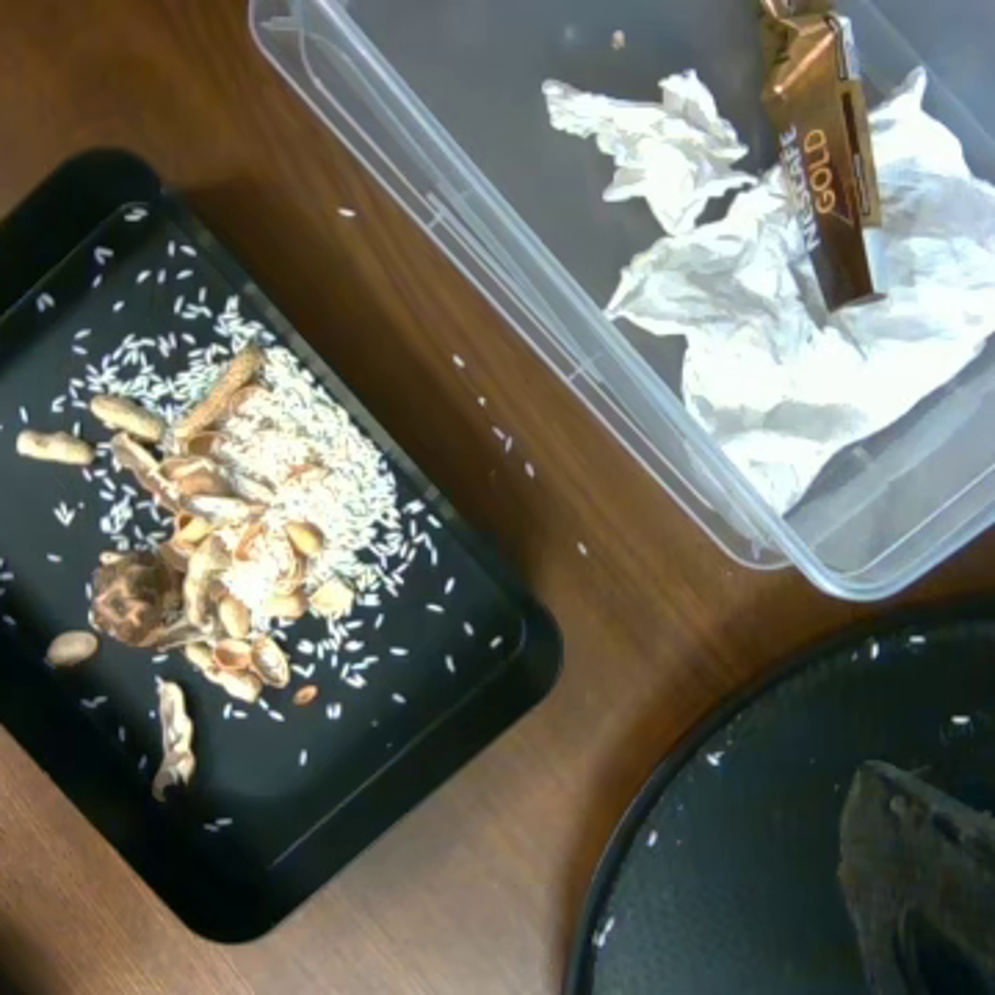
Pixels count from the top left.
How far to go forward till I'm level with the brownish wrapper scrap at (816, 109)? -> The brownish wrapper scrap at (816, 109): 11.5 in.
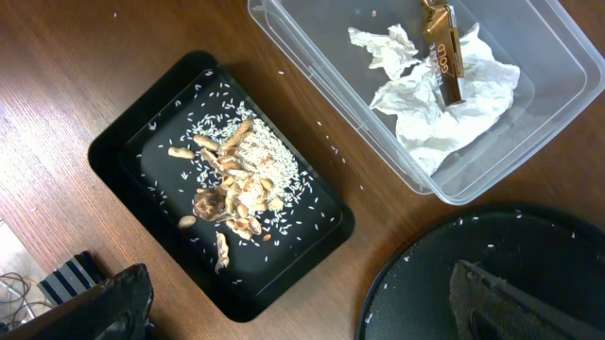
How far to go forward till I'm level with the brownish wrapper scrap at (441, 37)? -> The brownish wrapper scrap at (441, 37): 11.5 in.
